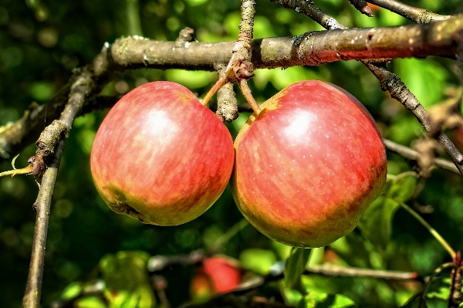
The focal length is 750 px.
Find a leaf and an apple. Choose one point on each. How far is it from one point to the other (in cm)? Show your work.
Leaf: at (386, 209), depth: about 39.3 cm
Apple: at (308, 165), depth: about 29.9 cm
Difference across the image: about 5.6 cm
Depth difference = 39.3 - 29.9 = 9.4 cm
Straight-line distance = sqrt(difference across the image^2 + depth difference^2) = sqrt(5.6^2 + 9.4^2) = 10.9 cm
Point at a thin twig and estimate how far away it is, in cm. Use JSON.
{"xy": [415, 155], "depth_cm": 40.2}
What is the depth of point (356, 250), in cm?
43.5
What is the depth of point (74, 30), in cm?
50.4
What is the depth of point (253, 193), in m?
0.31
